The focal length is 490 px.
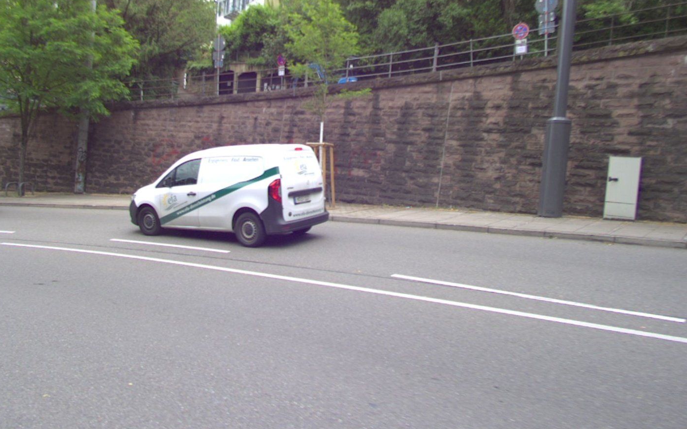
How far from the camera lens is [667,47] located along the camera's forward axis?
38.7 feet

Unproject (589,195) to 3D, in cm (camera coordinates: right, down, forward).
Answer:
(584, -46, 1250)

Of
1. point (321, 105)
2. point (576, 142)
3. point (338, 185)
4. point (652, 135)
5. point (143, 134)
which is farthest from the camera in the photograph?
point (143, 134)

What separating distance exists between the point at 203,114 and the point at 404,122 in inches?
309

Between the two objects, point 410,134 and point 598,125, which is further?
point 410,134

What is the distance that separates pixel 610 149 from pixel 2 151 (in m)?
22.7

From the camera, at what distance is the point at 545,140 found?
13106 millimetres

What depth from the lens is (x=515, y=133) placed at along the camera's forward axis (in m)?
13.5

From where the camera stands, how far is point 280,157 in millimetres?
8256

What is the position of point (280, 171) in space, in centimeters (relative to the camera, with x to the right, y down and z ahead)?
(-108, -71, 819)

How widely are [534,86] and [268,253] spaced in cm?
905

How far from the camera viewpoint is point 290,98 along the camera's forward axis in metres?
16.9

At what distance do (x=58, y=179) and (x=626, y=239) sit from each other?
66.2 ft

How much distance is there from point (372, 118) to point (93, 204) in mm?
9385

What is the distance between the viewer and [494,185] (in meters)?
13.7

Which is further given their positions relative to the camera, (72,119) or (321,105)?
(72,119)

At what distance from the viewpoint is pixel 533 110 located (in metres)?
13.2

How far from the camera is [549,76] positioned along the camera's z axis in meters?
13.2

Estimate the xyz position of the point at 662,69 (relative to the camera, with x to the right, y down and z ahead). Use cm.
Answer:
(720, -323, 1187)

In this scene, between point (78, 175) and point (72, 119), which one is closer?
point (72, 119)

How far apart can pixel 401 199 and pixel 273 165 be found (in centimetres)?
726

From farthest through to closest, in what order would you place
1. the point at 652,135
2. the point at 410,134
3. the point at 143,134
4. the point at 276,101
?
the point at 143,134, the point at 276,101, the point at 410,134, the point at 652,135

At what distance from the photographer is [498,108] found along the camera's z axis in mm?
13798
